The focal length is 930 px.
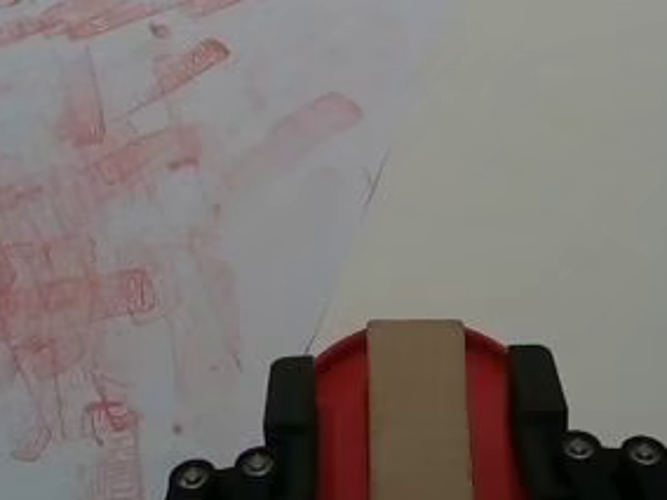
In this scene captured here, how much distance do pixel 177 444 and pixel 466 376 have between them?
0.076 metres

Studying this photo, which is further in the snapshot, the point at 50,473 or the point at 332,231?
the point at 332,231

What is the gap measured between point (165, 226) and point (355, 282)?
50 millimetres

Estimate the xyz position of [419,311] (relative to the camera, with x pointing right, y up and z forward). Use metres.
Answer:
(0.021, -0.015, 0.231)

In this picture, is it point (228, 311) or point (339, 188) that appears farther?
point (339, 188)

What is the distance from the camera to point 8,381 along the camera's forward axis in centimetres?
21.7

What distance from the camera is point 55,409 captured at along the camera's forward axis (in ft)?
0.701

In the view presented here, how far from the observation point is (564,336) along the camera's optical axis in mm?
228

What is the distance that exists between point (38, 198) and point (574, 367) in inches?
5.53

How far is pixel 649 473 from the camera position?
14.3 cm

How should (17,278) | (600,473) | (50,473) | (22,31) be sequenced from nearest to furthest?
(600,473), (50,473), (17,278), (22,31)

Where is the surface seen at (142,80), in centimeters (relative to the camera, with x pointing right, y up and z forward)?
(-5.4, 4.8, 26.1)

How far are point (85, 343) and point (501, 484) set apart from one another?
11.0 cm

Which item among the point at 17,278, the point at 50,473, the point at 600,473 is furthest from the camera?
the point at 17,278

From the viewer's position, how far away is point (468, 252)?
24.0 cm

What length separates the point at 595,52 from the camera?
0.265 meters

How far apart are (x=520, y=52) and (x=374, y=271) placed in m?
0.083

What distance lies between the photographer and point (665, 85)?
0.259m

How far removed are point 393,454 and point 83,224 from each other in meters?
0.119

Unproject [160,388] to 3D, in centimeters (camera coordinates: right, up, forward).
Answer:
(-3.9, -3.1, 21.6)

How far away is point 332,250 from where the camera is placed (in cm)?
23.8

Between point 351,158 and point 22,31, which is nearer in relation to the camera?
point 351,158

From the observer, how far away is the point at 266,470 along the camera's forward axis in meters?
0.149
